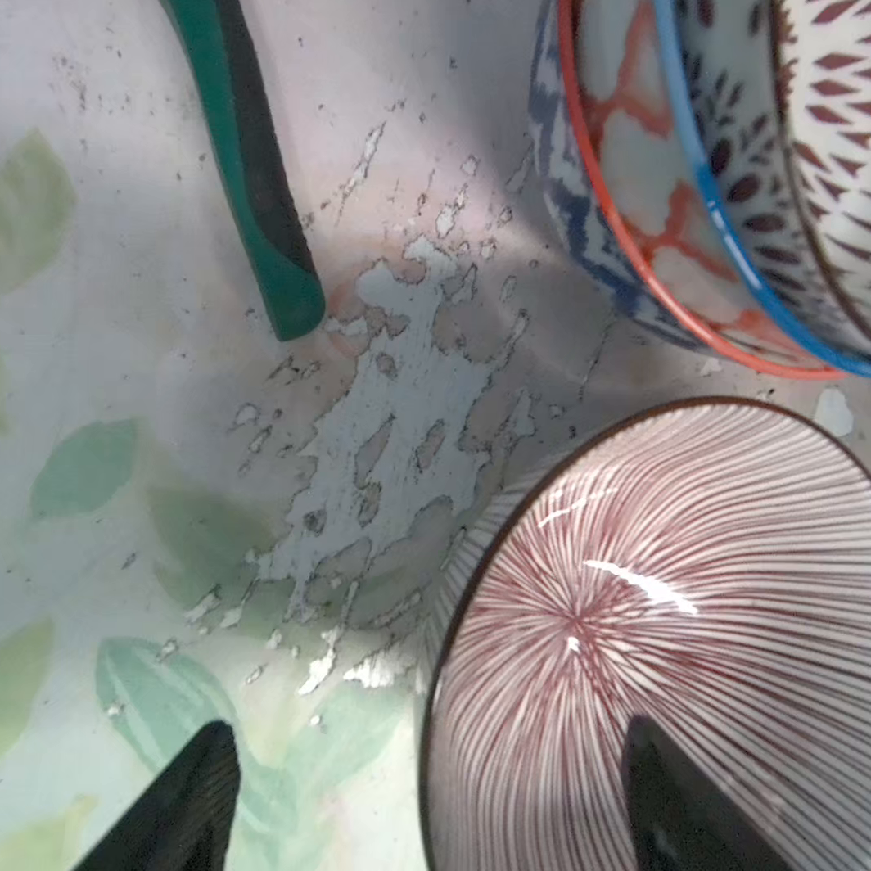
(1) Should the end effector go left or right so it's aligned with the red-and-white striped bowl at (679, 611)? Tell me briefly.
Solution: Should be right.
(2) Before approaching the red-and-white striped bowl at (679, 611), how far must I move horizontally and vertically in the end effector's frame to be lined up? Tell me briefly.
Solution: Go 72 mm right and 24 mm down.
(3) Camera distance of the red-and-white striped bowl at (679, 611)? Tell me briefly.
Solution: It's 152 mm away.
